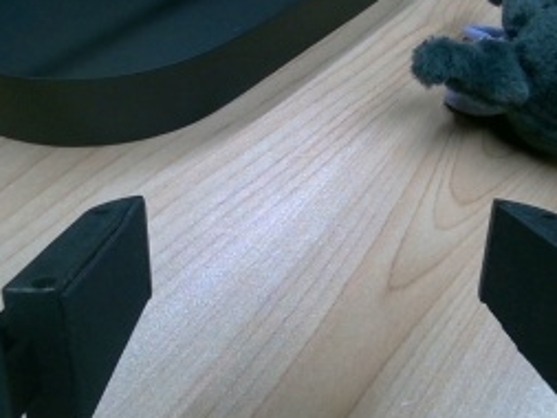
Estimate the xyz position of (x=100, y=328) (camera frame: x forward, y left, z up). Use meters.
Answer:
(0.075, 0.028, -0.019)

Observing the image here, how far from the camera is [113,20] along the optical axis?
21.6 centimetres

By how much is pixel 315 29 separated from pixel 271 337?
14.2 centimetres

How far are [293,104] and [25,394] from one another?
0.154 metres

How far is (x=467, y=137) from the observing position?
0.192 m

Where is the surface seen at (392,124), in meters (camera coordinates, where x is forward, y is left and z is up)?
(0.193, -0.046, 0.034)

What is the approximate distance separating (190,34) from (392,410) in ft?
0.569

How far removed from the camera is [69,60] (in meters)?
0.198

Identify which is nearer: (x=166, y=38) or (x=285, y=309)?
(x=285, y=309)

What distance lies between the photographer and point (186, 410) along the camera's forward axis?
123 millimetres

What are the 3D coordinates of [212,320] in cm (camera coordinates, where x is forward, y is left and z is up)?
(13.8, 1.9, -3.2)

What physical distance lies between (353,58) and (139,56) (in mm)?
95

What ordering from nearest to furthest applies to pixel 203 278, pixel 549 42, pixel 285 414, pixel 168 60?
pixel 285 414 < pixel 203 278 < pixel 549 42 < pixel 168 60

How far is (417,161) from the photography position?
0.182 m

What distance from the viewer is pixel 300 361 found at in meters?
0.133

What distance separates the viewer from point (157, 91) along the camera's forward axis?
0.541ft

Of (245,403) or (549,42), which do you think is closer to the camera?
(245,403)

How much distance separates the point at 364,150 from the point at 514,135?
0.065 meters

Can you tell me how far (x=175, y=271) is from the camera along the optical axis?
0.146 metres

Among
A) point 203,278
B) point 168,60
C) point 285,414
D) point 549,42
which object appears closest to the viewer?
point 285,414

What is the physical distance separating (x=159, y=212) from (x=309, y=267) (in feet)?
0.173

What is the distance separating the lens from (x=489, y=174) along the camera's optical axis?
0.180 metres
